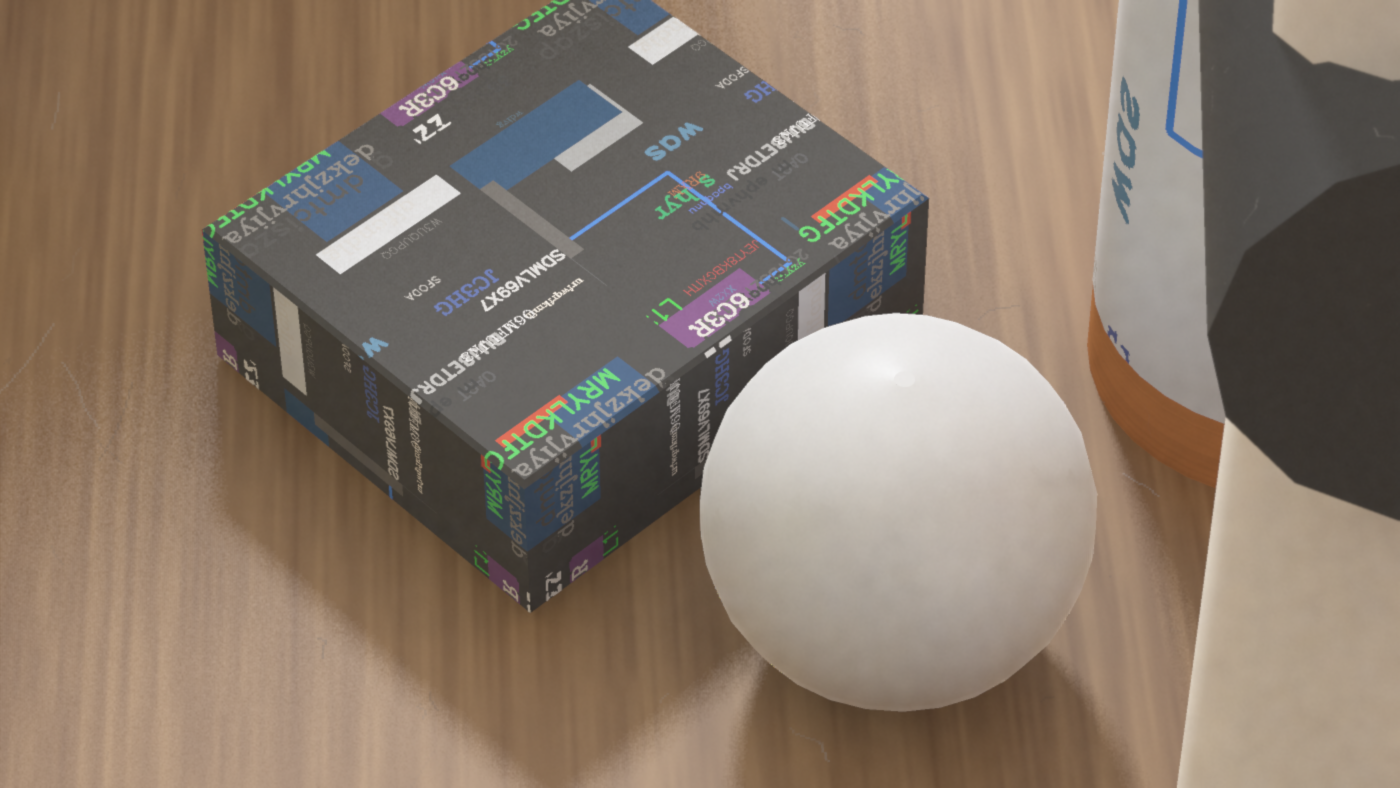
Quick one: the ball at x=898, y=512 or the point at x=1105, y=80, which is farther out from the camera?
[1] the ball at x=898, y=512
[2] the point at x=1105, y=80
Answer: [2] the point at x=1105, y=80
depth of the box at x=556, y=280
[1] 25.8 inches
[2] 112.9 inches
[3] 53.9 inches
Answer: [1] 25.8 inches
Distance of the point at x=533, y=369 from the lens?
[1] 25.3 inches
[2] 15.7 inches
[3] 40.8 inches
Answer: [1] 25.3 inches
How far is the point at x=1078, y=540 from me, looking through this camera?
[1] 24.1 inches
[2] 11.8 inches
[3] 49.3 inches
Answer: [1] 24.1 inches
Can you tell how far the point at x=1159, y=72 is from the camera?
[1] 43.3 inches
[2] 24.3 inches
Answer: [2] 24.3 inches
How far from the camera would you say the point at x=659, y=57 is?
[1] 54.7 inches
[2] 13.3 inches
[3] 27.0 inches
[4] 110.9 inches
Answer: [3] 27.0 inches
